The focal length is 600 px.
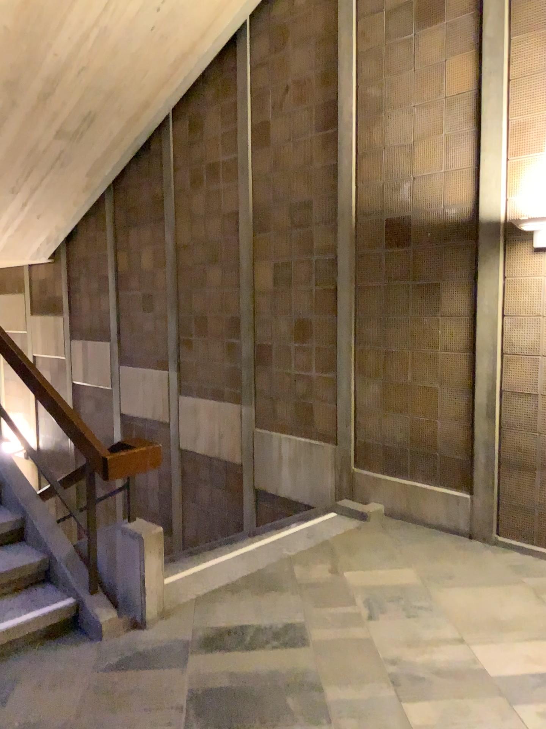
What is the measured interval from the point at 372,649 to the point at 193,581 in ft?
3.80

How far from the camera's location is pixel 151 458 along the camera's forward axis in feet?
10.5

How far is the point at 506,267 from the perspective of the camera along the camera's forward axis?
4047 mm

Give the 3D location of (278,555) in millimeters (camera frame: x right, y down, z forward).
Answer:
(46, 1333, 4059)

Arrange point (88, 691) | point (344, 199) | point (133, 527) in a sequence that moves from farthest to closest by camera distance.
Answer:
point (344, 199)
point (133, 527)
point (88, 691)

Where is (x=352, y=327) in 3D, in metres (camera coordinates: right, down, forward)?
(0.66, -0.24, 4.97)

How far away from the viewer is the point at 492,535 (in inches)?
165

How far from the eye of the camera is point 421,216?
175 inches

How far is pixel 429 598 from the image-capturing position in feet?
11.3

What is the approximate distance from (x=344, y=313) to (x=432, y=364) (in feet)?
2.86

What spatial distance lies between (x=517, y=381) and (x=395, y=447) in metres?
1.12

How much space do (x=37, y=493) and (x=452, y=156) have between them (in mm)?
3474

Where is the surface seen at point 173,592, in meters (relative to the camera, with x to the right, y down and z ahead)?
(-0.56, 1.34, 3.44)

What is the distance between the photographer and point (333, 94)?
493 centimetres

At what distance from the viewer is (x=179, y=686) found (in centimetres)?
265

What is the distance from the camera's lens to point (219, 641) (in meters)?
3.01

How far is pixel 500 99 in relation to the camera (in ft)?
12.9

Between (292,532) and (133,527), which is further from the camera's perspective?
(292,532)

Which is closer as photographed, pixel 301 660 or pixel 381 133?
pixel 301 660

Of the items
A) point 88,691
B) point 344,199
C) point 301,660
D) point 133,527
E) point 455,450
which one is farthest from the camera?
point 344,199

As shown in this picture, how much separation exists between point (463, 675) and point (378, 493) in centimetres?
220

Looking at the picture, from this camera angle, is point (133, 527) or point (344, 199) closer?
point (133, 527)

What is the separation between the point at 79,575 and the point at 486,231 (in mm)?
3323
